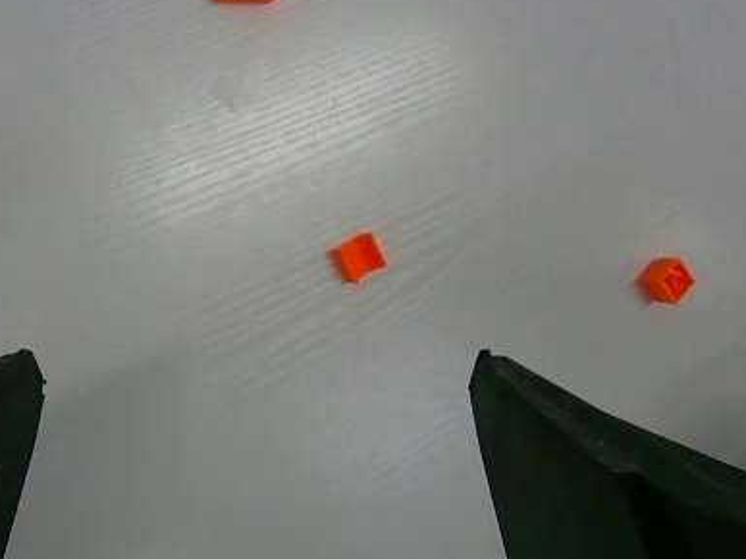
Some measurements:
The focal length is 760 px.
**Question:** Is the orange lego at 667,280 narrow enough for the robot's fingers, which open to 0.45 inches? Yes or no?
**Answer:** no

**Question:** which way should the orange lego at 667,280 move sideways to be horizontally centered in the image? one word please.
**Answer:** left

